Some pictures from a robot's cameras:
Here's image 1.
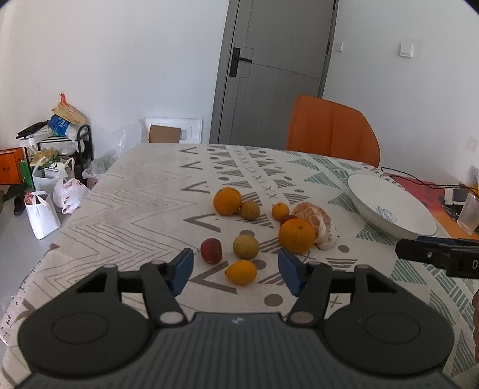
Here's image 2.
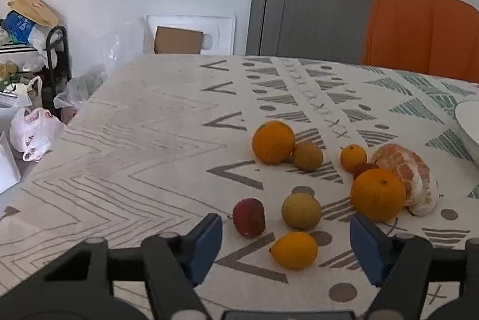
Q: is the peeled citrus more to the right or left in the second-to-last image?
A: right
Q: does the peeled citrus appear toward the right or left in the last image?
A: right
